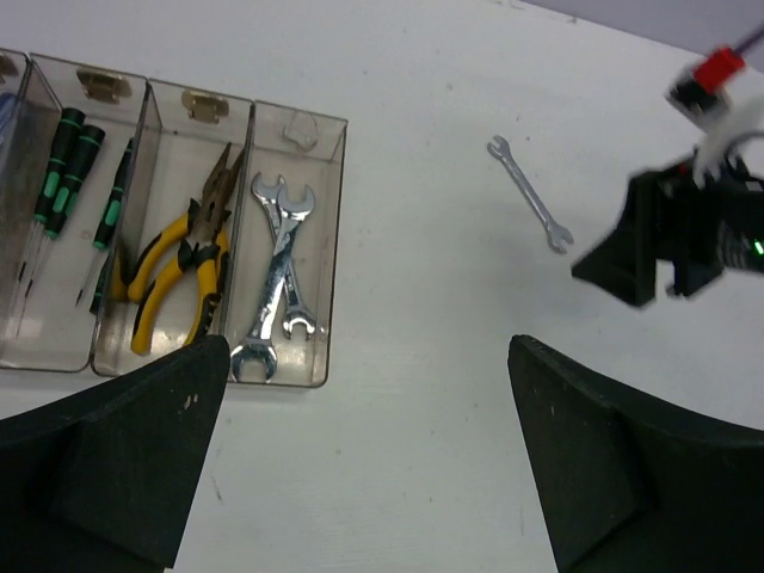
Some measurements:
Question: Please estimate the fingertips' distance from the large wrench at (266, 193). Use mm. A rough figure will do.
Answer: 304

